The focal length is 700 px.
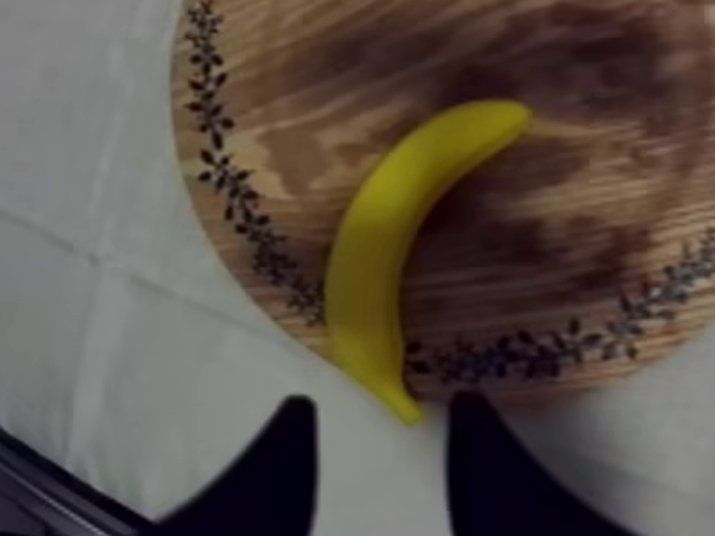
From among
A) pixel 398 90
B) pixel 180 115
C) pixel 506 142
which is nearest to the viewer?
pixel 506 142

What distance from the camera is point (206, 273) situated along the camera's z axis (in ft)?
1.176

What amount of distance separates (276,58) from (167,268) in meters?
0.125

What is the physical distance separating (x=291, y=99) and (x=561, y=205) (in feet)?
0.451

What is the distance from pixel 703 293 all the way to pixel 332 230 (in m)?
0.173

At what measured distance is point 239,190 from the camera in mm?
339

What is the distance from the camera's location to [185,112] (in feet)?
1.123

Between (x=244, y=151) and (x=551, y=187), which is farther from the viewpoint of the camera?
(x=244, y=151)

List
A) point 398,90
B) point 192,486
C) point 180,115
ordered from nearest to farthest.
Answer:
point 398,90 < point 180,115 < point 192,486

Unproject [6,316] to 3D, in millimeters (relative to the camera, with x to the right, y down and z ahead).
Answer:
(-227, 31, 408)

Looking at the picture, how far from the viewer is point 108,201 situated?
0.373m

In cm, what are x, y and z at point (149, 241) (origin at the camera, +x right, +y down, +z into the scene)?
(-11.3, -1.4, 36.7)

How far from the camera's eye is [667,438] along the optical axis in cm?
29.9

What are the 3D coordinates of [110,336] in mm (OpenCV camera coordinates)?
(-142, 39, 383)

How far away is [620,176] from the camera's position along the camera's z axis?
0.957 feet

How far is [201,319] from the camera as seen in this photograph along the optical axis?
363 millimetres

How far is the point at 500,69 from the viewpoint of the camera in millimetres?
303

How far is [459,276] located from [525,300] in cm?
3.2

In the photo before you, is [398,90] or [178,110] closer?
[398,90]

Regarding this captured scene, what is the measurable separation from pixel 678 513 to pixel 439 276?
0.167 metres

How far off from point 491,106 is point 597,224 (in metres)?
0.071

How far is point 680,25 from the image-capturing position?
0.273m

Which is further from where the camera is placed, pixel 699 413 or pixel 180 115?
pixel 180 115
